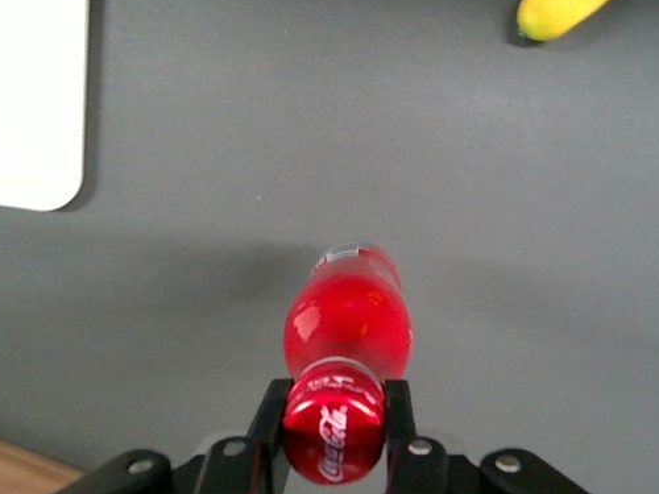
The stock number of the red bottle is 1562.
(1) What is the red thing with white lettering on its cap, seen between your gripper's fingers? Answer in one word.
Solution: Bottle
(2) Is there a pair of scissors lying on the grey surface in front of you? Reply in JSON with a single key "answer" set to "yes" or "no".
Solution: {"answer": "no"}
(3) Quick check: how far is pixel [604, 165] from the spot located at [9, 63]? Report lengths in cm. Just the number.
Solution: 52.5
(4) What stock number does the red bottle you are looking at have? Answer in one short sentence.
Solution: The red bottle's stock number is 1562.
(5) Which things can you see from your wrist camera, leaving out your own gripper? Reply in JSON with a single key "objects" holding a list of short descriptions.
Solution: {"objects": ["red Coca-Cola bottle", "white object with a rounded corner", "yellow object", "grey surface", "brown wooden-looking surface"]}
